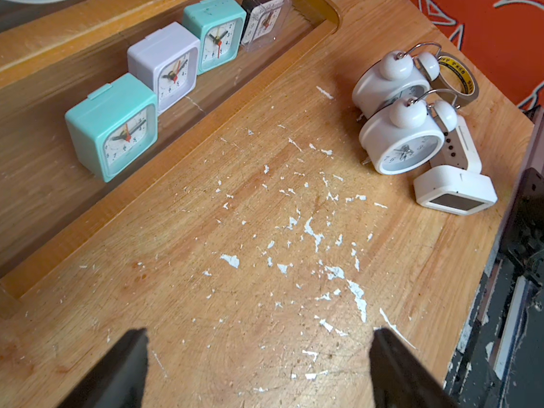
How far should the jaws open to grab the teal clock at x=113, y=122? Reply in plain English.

To grasp the teal clock at x=113, y=122, the gripper must open about 74 mm.

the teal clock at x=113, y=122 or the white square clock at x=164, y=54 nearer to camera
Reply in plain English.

From the camera's viewpoint, the closer of the teal clock at x=113, y=122 and the white square clock at x=164, y=54 is the teal clock.

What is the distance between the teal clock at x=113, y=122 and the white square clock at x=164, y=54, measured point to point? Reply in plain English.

A straight line from the teal clock at x=113, y=122 to the white square clock at x=164, y=54 would be 77 mm long.

